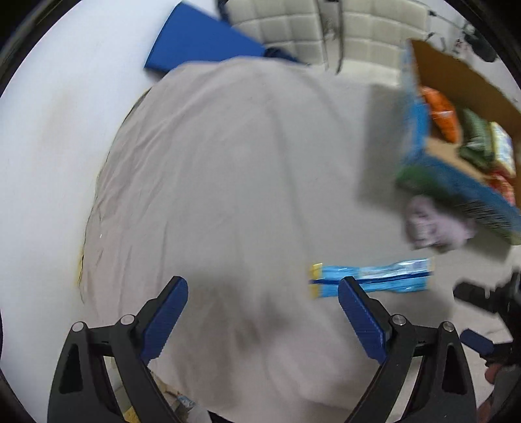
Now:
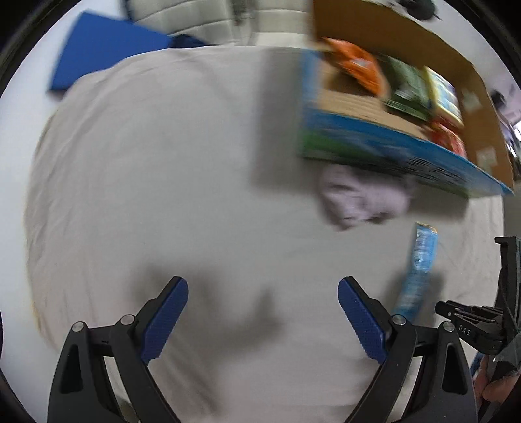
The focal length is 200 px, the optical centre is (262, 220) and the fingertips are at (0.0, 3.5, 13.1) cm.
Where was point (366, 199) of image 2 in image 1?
[436, 228]
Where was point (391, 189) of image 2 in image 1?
[457, 223]
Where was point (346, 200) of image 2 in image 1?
[422, 225]
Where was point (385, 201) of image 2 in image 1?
[450, 233]
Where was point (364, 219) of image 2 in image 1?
[432, 244]
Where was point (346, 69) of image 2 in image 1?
[433, 117]
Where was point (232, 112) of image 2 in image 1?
[343, 133]
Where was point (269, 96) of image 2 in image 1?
[373, 127]
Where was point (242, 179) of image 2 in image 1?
[349, 194]
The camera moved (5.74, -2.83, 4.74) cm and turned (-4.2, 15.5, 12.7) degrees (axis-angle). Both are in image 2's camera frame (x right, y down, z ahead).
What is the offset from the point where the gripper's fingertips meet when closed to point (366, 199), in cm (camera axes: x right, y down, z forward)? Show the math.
In image 1: (436, 228)
Lens distortion: too large to triangulate
Estimated depth ~ 19.3 cm
Right of the camera ~ 11.2 cm
Down from the camera ~ -2.3 cm
Offset = (right, down, depth) - fingertips = (11.2, -2.3, 19.3) - (0.0, 3.5, 13.1) = (11.2, -5.8, 6.2) cm
Is that point where the fingertips would close? no
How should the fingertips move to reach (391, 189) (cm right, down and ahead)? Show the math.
In image 1: (457, 223)
Lens distortion: too large to triangulate
Estimated depth ~ 19.3 cm
Right of the camera ~ 14.9 cm
Down from the camera ~ -3.7 cm
Offset = (right, down, depth) - fingertips = (14.9, -3.7, 19.3) - (0.0, 3.5, 13.1) = (14.9, -7.2, 6.2) cm
Is that point where the fingertips would close? no
